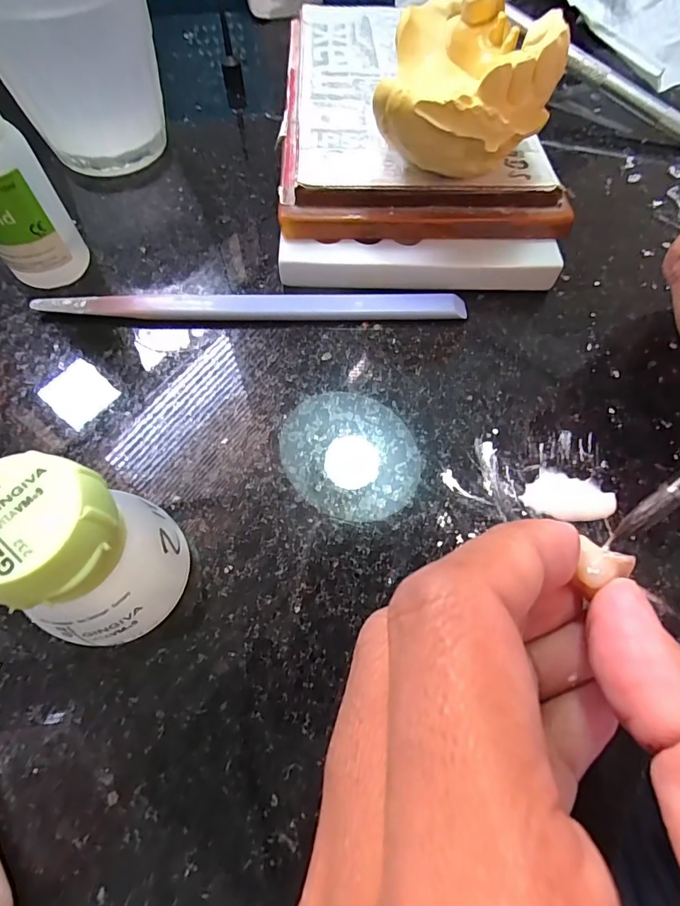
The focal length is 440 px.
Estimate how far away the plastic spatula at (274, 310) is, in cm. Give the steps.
Edge pixels: (30, 307), (465, 307)
Physical span ≈ 14.4 cm
Span in the image = 465 - 30 = 435 px
Distance from the camera = focal length · physical span / span in the image = 440 · 14.4 / 435 = 14.6 cm
